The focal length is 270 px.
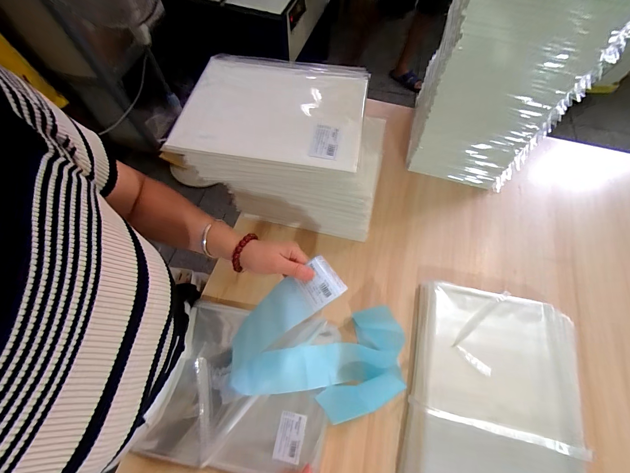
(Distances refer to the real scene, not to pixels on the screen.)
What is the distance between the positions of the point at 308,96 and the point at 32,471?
1.638 ft

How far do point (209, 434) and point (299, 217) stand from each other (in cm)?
38.1

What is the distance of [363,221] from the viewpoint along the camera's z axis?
0.50 m

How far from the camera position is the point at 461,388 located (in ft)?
1.40

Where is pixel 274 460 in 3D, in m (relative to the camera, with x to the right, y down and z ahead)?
(-0.059, 0.326, 0.392)

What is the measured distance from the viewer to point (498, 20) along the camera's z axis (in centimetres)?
35.6

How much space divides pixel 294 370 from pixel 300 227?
27.4 cm

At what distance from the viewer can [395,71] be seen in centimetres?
210.7

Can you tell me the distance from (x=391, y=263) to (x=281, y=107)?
0.35 m

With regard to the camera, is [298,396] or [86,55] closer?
[298,396]

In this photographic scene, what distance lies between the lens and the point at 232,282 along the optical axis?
535 millimetres

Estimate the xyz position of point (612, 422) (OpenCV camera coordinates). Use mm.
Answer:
(497, 310, 450)

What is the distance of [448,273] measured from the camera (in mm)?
530

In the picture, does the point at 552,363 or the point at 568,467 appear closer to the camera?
the point at 568,467

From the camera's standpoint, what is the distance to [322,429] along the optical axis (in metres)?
0.41

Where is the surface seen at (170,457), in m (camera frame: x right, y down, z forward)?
(-0.211, 0.324, 0.394)

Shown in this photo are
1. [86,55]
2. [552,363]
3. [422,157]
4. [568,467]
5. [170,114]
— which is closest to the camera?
[568,467]

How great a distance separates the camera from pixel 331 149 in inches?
14.48

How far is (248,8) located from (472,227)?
4.196 feet

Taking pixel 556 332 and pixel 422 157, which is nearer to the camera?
pixel 556 332

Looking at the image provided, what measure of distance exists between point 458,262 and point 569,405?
0.26 metres

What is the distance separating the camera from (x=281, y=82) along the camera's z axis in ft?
1.40

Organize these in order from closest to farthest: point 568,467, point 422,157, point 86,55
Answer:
point 568,467
point 422,157
point 86,55
